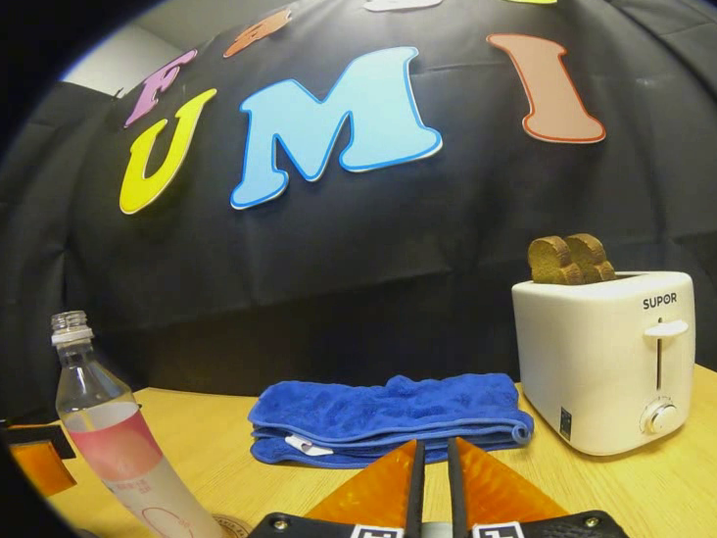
Q: Camera distance of the folded blue towel at (387,416)?
[A] 11.4 inches
[B] 24.7 inches
[C] 5.2 inches
A: [A] 11.4 inches
Q: Tell me the distance from the viewpoint to the white toaster at (602,367).
[A] 2.8 inches
[B] 13.5 inches
[C] 6.2 inches
A: [C] 6.2 inches
Q: Along the viewing direction, how far away is the point at (405,362)?
[A] 16.4 inches
[B] 34.9 inches
[C] 11.2 inches
[D] 23.9 inches
A: [A] 16.4 inches
